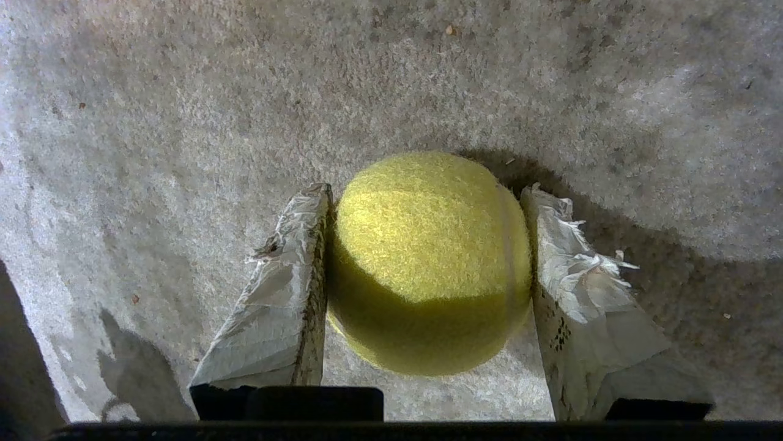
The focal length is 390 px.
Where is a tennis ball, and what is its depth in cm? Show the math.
Pixel: (428, 263)
Opposite edges: (330, 263), (531, 263)
Span in the image = 531 - 330 = 201 px
Real span: about 5.4 cm
Depth = focal length * real span / span in the image = 390 * 5.4 / 201 = 10.5 cm
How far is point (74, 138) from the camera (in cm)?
25.1
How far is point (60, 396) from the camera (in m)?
0.471
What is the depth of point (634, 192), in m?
0.114
